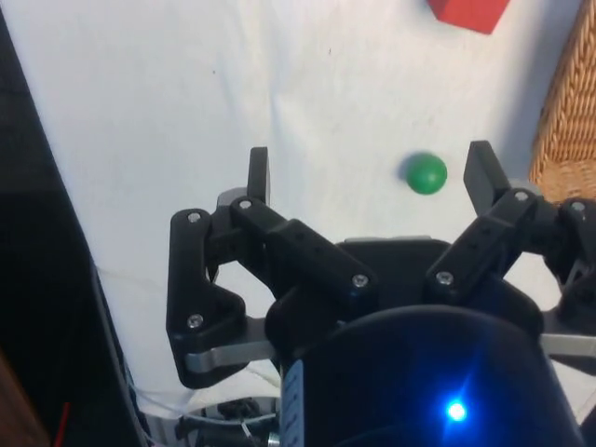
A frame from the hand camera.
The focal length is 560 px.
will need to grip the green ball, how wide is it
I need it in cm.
That'd be about 4.1 centimetres.
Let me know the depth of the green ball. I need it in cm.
Looks like 59.4 centimetres.
